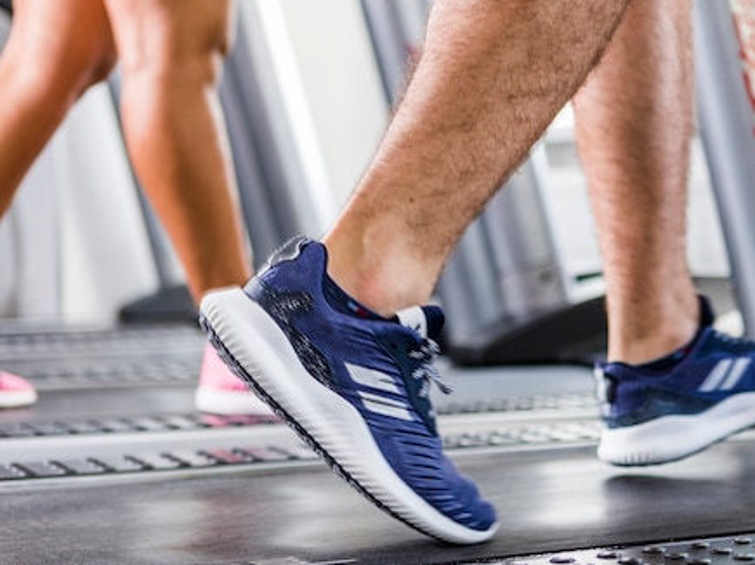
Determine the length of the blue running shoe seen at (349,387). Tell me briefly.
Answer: I'd guess 0.27 meters.
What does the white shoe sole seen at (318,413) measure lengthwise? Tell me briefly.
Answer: Estimated 0.27 meters.
